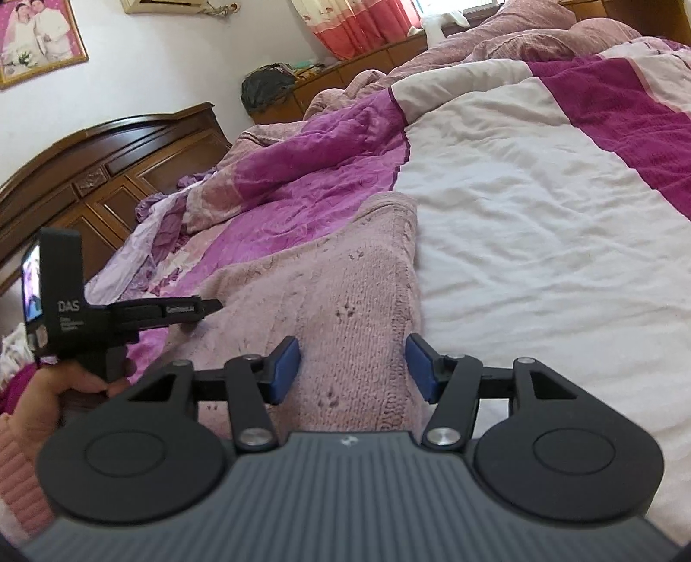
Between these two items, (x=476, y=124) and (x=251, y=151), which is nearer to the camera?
(x=476, y=124)

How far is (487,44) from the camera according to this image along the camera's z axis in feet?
1.777

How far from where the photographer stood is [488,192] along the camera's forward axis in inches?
11.64

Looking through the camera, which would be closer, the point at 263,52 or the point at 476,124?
the point at 476,124

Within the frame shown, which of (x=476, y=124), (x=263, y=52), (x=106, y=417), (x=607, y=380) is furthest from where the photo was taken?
(x=263, y=52)

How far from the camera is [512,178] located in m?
0.295

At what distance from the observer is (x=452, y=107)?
18.97 inches

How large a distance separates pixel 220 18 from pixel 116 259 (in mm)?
2629

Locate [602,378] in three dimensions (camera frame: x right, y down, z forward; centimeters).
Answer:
(11.8, 5.2, 11.0)

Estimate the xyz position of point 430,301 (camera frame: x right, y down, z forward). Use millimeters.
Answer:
(56, 24, 219)

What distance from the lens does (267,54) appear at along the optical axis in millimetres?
2208

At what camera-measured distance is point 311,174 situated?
0.603m

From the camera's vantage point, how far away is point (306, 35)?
2.085 m

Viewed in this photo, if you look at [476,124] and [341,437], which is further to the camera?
[476,124]

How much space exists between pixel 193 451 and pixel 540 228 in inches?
10.29

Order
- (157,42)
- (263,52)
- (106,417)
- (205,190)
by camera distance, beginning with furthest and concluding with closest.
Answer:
(263,52) > (157,42) > (205,190) > (106,417)

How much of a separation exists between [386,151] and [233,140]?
70.86 inches

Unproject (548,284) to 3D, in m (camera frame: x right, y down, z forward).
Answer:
(0.125, 0.011, 0.176)

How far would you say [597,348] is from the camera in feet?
0.406

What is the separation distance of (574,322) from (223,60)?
8.991ft

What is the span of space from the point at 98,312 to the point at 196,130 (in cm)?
184.2

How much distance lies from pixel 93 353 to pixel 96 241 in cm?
105.6

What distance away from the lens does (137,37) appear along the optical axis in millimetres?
1248
